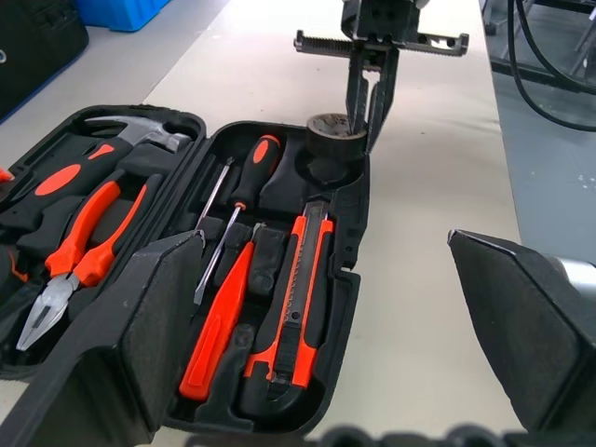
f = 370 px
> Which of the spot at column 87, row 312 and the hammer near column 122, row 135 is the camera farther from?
The hammer near column 122, row 135
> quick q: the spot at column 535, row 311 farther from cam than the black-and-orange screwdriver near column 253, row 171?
No
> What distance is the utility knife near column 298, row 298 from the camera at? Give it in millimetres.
About 232 mm
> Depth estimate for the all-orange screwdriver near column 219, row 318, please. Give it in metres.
About 0.223 m
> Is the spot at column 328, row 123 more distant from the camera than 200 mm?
Yes
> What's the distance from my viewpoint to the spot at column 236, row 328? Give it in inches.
About 8.9 in
